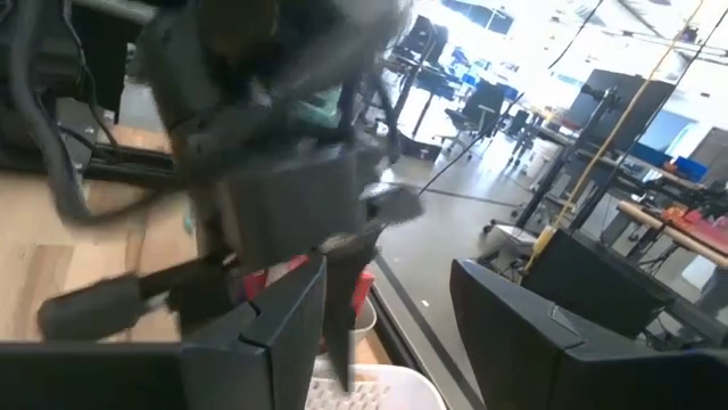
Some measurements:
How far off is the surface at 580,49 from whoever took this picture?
425.3 cm

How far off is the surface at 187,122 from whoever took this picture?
16.8 cm

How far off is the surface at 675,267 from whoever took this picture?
257.0 cm

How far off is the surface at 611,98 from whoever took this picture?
231.2 cm

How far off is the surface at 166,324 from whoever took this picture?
32.7 cm

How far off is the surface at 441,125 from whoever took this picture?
457.9 cm

